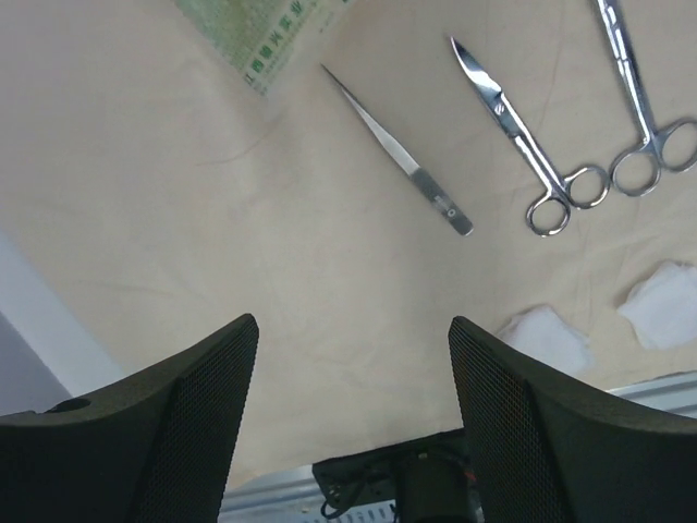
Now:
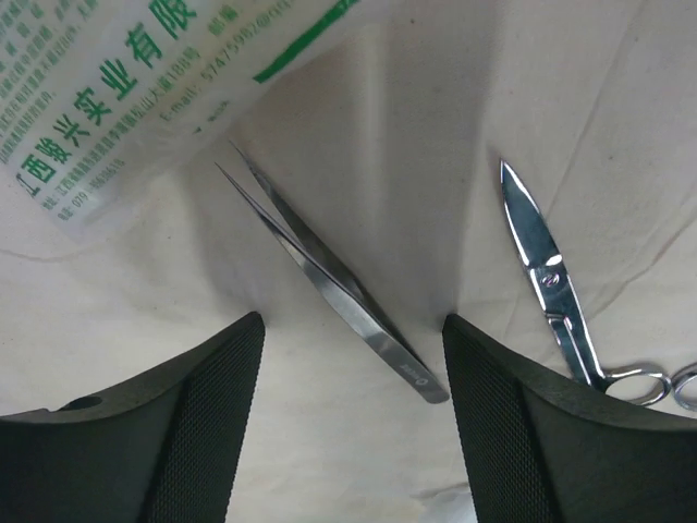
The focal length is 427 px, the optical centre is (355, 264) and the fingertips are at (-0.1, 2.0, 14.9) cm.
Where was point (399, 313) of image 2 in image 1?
[425, 154]
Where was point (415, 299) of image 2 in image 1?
[431, 141]
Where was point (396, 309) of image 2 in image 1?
[423, 152]
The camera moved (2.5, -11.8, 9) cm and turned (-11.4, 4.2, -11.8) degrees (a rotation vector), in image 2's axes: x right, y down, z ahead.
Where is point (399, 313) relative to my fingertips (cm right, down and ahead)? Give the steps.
In image 1: (425, 154)
Lens distortion: small
Without the rotation = (425, 154) rotated by (11.4, -4.2, 11.8) degrees = (428, 75)
Parallax in y = 75 − 313 = -238 px
Pixels from centre = 75 − 264 = -189 px
Depth = (focal length × move down − pixels from centre × move ahead) ÷ parallax = (427 × (-11.8) − (-189) × 9) ÷ (-238) = (-5038.6 − (-1701)) ÷ (-238) = -3337.6 ÷ (-238) = 14.0 cm
Right of the camera = (x − centre x) × depth ÷ focal length = (399 − 355) × 14.0 ÷ 427 = 1.4 cm
Down from the camera = (y − centre y) × depth ÷ focal length = (313 − 264) × 14.0 ÷ 427 = 1.6 cm
Offset = (right, down, depth) − fingertips = (1.4, 1.6, 14.0) − (-0.1, 2.0, 14.9) = (1.5, -0.4, -0.9) cm
Is that point where the fingertips would close? yes
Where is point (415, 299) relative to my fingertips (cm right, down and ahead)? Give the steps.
In image 1: (431, 141)
Lens distortion: small
Without the rotation = (431, 141) rotated by (11.4, -4.2, 11.8) degrees = (438, 62)
Parallax in y = 62 − 299 = -237 px
Pixels from centre = 62 − 264 = -202 px
Depth = (focal length × move down − pixels from centre × move ahead) ÷ parallax = (427 × (-11.8) − (-202) × 9) ÷ (-237) = (-5038.6 − (-1818)) ÷ (-237) = -3220.6 ÷ (-237) = 13.6 cm
Right of the camera = (x − centre x) × depth ÷ focal length = (415 − 355) × 13.6 ÷ 427 = 1.9 cm
Down from the camera = (y − centre y) × depth ÷ focal length = (299 − 264) × 13.6 ÷ 427 = 1.1 cm
Offset = (right, down, depth) − fingertips = (1.9, 1.1, 13.6) − (-0.1, 2.0, 14.9) = (2.0, -0.9, -1.3) cm
Is that point where the fingertips would close? maybe
